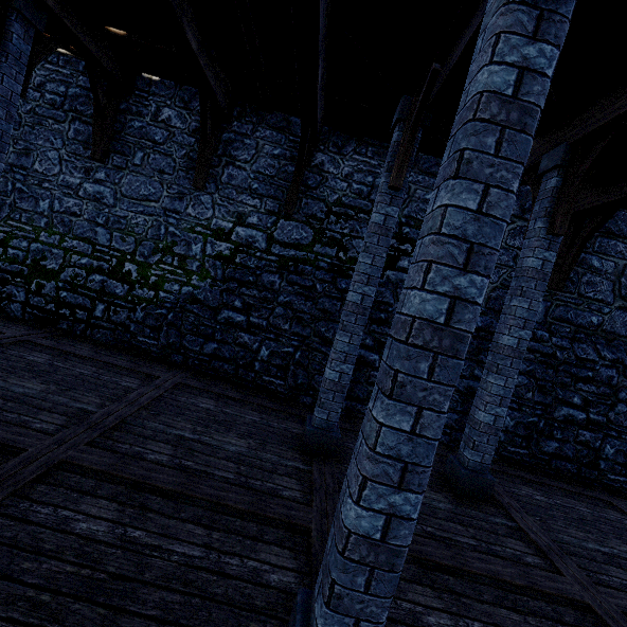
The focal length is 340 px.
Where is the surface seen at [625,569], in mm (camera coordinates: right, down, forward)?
(4070, 3335, 4465)

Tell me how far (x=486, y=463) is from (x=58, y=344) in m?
7.95

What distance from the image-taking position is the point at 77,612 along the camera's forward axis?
2.18 metres

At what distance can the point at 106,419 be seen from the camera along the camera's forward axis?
444 centimetres

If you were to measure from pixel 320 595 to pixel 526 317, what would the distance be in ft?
15.4

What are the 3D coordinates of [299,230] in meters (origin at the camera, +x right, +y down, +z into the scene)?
(-0.32, -1.86, 7.57)

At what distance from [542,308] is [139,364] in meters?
8.75

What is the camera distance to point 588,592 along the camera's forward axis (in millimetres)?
3721

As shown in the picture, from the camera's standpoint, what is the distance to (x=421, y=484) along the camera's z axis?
1856mm

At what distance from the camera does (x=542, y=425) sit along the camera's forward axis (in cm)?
724

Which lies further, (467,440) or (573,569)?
(467,440)

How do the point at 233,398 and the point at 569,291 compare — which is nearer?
the point at 233,398

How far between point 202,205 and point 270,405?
4.58 m

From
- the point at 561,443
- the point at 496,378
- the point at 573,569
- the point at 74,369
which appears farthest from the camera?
the point at 561,443

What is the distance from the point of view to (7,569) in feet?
7.60

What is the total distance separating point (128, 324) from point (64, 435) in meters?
4.23

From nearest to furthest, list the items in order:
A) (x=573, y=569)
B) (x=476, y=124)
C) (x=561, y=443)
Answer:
(x=476, y=124), (x=573, y=569), (x=561, y=443)

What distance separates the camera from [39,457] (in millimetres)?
3421

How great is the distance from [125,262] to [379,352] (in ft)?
19.7

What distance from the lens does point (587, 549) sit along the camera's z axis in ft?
15.4

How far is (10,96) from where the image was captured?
16.7 ft

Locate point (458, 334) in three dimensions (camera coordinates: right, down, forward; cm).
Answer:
(77, 11, 180)

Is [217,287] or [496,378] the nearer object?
[496,378]
